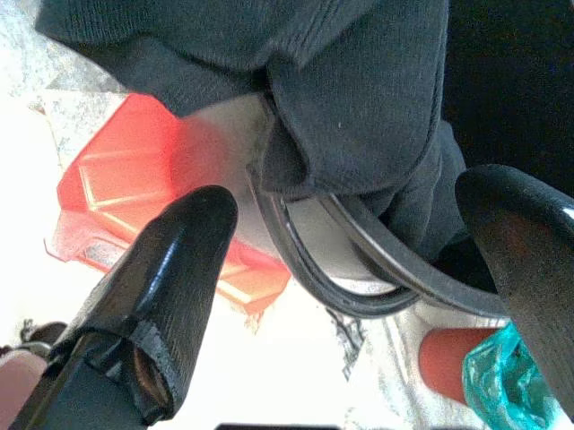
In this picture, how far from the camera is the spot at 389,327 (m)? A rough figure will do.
About 1.02 meters

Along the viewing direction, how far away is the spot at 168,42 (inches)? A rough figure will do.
About 4 inches

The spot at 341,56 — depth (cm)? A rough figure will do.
About 10 centimeters

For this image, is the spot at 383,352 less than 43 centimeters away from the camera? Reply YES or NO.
NO

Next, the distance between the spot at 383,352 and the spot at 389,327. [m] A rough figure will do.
About 0.07 meters

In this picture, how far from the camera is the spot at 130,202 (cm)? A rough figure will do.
About 36 centimeters

